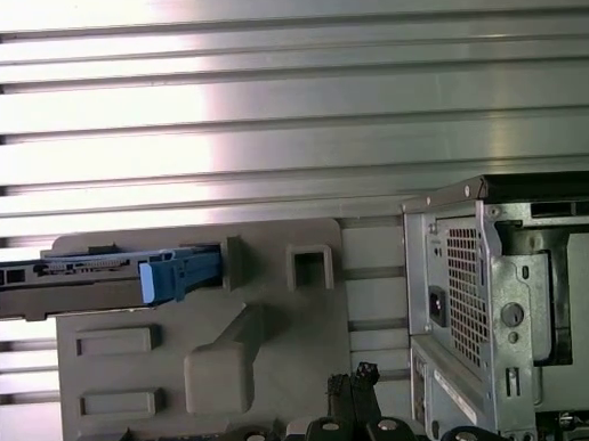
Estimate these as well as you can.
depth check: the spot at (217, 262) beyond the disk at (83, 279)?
yes
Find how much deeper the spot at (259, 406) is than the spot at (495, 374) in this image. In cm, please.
about 16.7 cm
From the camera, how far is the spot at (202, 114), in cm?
about 35.2 cm
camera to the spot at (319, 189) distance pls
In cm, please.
about 34.8 cm
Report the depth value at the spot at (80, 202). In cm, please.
about 35.5 cm
